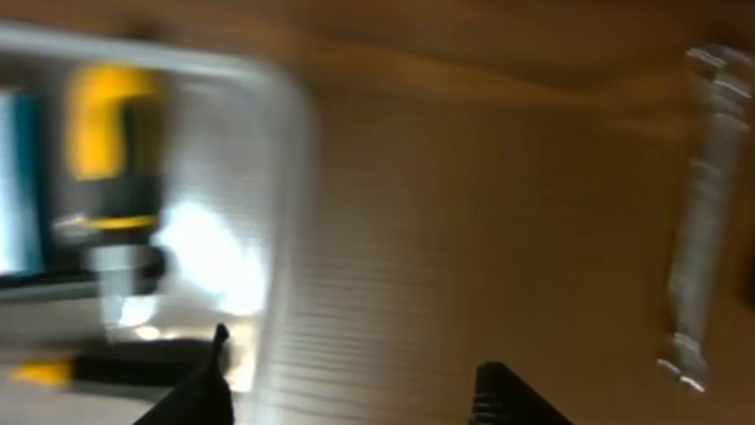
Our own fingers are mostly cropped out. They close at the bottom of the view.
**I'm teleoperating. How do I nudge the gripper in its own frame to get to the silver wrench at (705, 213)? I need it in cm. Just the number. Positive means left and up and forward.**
-16.9, -4.5, 17.1

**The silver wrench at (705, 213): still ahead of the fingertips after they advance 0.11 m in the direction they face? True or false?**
true

